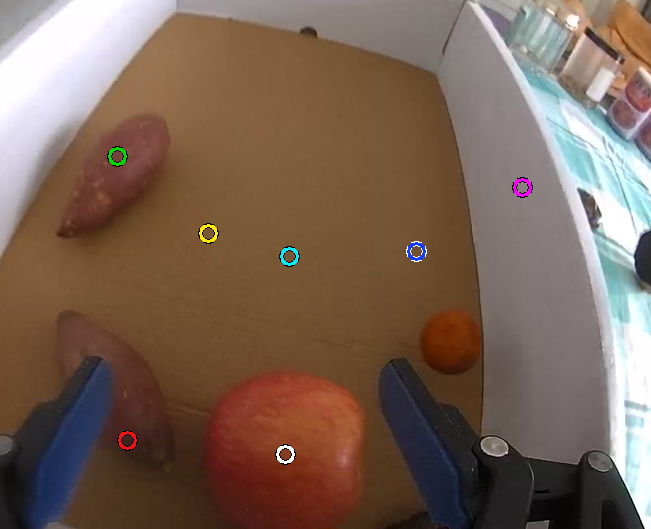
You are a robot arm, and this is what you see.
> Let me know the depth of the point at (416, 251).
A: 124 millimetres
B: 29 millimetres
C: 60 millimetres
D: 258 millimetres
D
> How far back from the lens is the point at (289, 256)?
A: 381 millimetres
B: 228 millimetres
B
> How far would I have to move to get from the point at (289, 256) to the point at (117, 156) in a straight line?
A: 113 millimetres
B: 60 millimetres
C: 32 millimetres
A
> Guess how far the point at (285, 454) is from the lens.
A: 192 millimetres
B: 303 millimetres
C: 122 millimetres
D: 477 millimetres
C
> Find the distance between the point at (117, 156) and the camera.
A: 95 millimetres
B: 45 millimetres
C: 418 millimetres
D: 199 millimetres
D
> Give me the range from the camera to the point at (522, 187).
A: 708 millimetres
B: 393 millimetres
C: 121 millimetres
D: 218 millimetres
D
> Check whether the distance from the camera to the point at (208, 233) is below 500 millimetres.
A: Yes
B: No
A
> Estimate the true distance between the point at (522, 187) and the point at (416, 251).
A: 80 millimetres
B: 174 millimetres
A
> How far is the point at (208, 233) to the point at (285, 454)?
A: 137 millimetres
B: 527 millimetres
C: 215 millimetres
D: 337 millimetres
A
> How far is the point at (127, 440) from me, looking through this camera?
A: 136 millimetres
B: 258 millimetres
A
